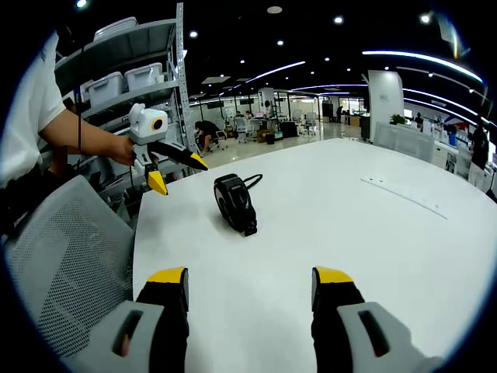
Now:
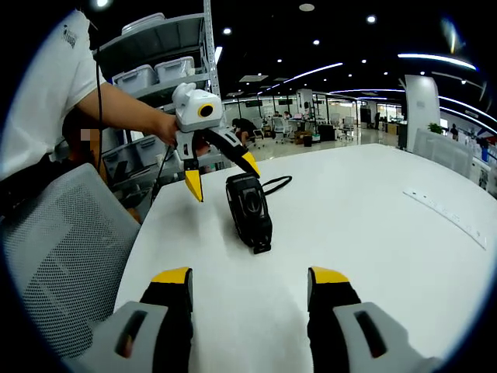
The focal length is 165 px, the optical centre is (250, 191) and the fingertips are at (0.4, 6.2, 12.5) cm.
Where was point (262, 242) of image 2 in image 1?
[250, 226]
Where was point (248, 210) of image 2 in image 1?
[237, 203]
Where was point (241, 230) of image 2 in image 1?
[233, 219]
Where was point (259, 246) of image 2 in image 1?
[248, 230]
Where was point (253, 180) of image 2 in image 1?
[238, 179]
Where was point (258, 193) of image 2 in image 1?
[243, 188]
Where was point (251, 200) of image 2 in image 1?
[240, 195]
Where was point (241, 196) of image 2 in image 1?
[230, 192]
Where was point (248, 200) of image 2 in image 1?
[237, 194]
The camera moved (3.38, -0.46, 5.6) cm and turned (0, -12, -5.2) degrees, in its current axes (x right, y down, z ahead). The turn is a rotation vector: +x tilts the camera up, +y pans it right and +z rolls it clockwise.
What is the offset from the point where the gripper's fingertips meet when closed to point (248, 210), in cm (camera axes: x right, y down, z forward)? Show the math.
Same point in image 1: (237, 203)
Lens distortion: small
Without the rotation = (237, 203) rotated by (0, 12, 5.2) degrees = (271, 203)
Parallax in x = 271 − 248 = 23 px
Pixels from centre = 271 − 250 = 21 px
Depth = (focal length × move right − pixels from centre × move ahead) ÷ parallax = (165 × 3.38 − 21 × 5.6) ÷ 23 = (557.7 − 117.6) ÷ 23 = 440.1 ÷ 23 = 19.1 cm
Right of the camera = (x − centre x) × depth ÷ focal length = (248 − 250) × 19.1 ÷ 165 = -0.2 cm
Down from the camera = (y − centre y) × depth ÷ focal length = (210 − 191) × 19.1 ÷ 165 = 2.2 cm
Offset = (right, down, depth) − fingertips = (-0.2, 2.2, 19.1) − (0.4, 6.2, 12.5) = (-0.6, -4.0, 6.6) cm
Would the fingertips close on that exact spot? no
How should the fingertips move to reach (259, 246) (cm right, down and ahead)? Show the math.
Same point in image 1: (248, 230)
Lens distortion: small
Without the rotation = (248, 230) rotated by (0, 12, 5.2) degrees = (279, 232)
Parallax in x = 279 − 259 = 20 px
Pixels from centre = 279 − 250 = 29 px
Depth = (focal length × move right − pixels from centre × move ahead) ÷ parallax = (165 × 3.38 − 29 × 5.6) ÷ 20 = (557.7 − 162.4) ÷ 20 = 395.3 ÷ 20 = 19.8 cm
Right of the camera ≈ 1.1 cm
Down from the camera ≈ 6.9 cm
Offset = (right, down, depth) − fingertips = (1.1, 6.9, 19.8) − (0.4, 6.2, 12.5) = (0.7, 0.7, 7.3) cm
Would the fingertips close on that exact spot? no
